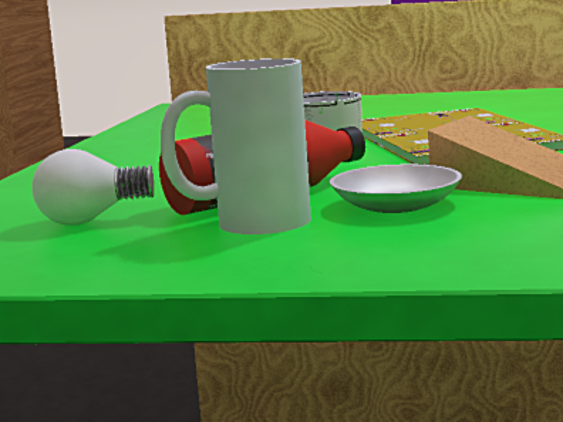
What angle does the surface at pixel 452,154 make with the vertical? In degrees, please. 0
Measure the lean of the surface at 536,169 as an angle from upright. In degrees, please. 72
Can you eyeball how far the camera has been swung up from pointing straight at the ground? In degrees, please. 76
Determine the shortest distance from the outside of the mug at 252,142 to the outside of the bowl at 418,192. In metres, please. 0.018
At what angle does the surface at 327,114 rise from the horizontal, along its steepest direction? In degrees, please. 89
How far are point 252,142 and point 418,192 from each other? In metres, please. 0.122
